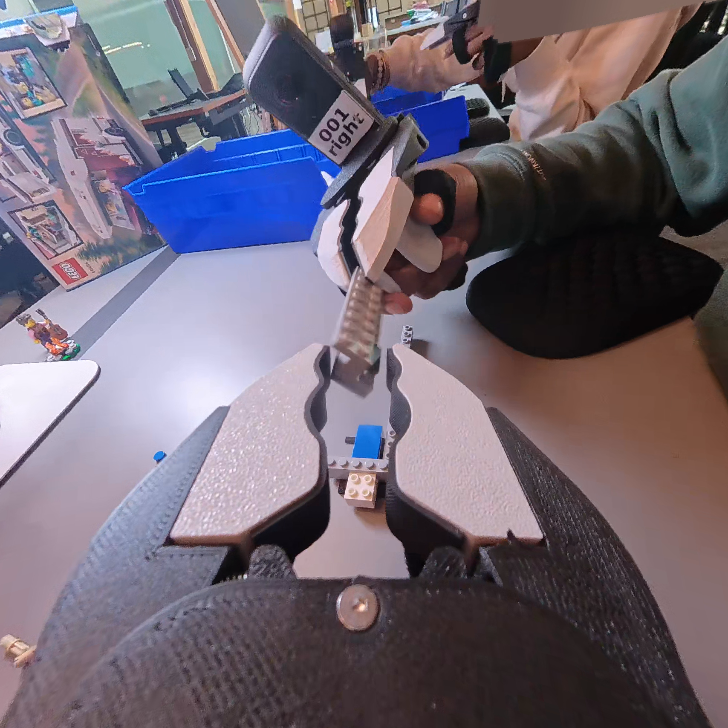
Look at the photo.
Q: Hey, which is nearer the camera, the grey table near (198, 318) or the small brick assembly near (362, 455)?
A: small brick assembly
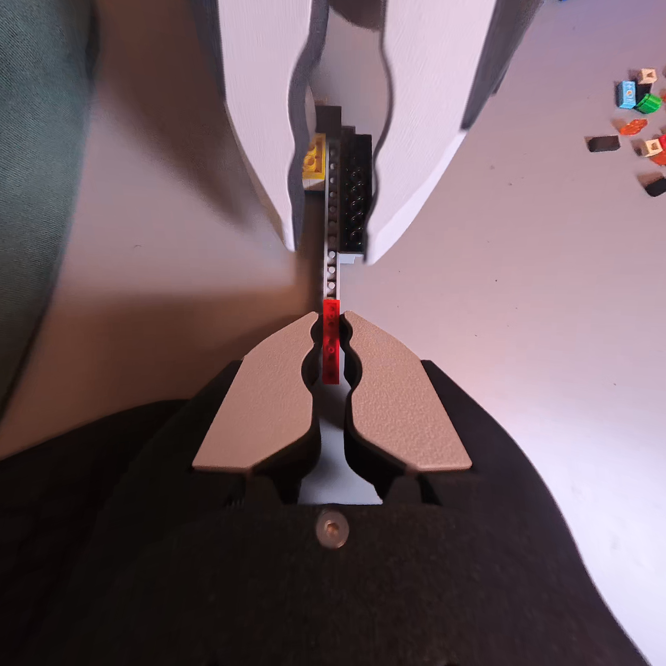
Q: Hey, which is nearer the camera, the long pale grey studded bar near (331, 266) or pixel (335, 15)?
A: long pale grey studded bar near (331, 266)
